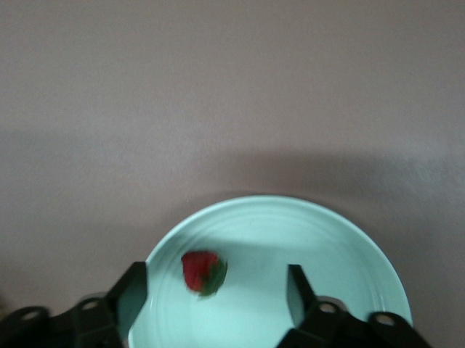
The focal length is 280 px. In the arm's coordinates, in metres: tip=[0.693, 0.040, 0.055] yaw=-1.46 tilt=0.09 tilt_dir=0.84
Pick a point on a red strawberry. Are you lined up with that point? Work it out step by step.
Red strawberry: at (203, 272)
Spot straight below the gripper: (224, 260)
Offset right in the image ~ -0.014 m
Offset up in the image ~ -0.007 m
Image right, in the arm's axes = (cos(yaw), sin(yaw)) = (cos(-1.46), sin(-1.46)) = (0.111, -0.994)
Image up, in the arm's axes = (-sin(yaw), cos(yaw)) = (0.994, 0.111)
Move = offset right * image right + offset up * image up = -0.014 * (0.111, -0.994) + (-0.007) * (0.994, 0.111) = (-0.009, 0.013) m
Goal = tip + move = (0.693, 0.040) + (-0.009, 0.013) = (0.684, 0.053) m
Length of the move = sqrt((-0.009)**2 + 0.013**2) = 0.016 m
Lined up (within 0.02 m)? 0.016 < 0.02, so yes
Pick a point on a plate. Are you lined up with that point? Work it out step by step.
Plate: at (327, 239)
Spot straight below the gripper: (224, 260)
Offset right in the image ~ 0.076 m
Offset up in the image ~ 0.013 m
Image right, in the arm's axes = (cos(yaw), sin(yaw)) = (cos(-1.46), sin(-1.46)) = (0.111, -0.994)
Image up, in the arm's axes = (-sin(yaw), cos(yaw)) = (0.994, 0.111)
Move = offset right * image right + offset up * image up = 0.076 * (0.111, -0.994) + 0.013 * (0.994, 0.111) = (0.021, -0.074) m
Goal = tip + move = (0.693, 0.040) + (0.021, -0.074) = (0.714, -0.034) m
Length of the move = sqrt(0.021**2 + (-0.074)**2) = 0.077 m
Lined up (within 0.02 m)? 0.077 >= 0.02, so no
